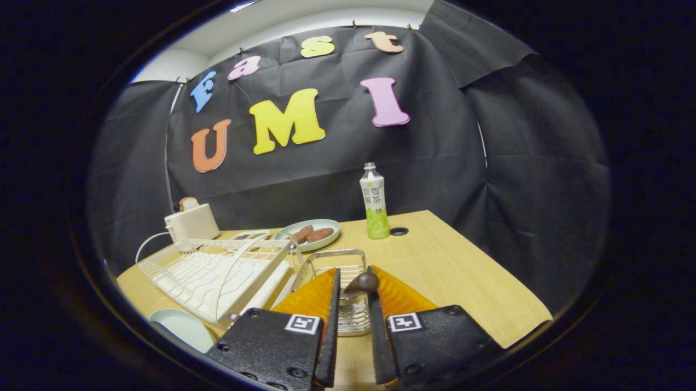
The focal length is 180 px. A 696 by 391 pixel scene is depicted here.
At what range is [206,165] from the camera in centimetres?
74.6

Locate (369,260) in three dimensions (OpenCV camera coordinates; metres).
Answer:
(0.043, 0.149, 0.328)

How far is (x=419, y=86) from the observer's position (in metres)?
0.613

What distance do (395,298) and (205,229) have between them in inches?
29.88

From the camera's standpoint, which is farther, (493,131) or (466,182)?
(466,182)

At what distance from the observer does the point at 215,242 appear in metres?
0.335

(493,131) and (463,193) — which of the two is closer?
(493,131)

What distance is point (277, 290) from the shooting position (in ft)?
0.781

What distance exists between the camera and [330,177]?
0.726 m

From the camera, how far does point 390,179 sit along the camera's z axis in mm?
707

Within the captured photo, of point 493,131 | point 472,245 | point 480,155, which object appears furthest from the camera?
point 480,155

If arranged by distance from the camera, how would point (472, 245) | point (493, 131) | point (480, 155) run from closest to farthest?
point (472, 245), point (493, 131), point (480, 155)

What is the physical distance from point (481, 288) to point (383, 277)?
0.609ft

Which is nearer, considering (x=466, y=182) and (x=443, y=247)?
(x=443, y=247)

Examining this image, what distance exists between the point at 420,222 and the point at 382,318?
1.478ft

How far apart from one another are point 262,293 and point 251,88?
103.9cm

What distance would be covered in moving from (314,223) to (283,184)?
27.7 cm

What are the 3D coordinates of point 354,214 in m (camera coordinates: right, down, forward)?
(0.029, 0.093, 0.741)

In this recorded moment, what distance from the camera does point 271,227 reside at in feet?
2.558

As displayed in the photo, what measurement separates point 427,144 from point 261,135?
2.462 ft

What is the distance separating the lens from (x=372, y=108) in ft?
2.170

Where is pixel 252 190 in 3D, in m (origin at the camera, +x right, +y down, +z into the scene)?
(-0.458, -0.032, 0.758)

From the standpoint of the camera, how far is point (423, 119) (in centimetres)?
64.8
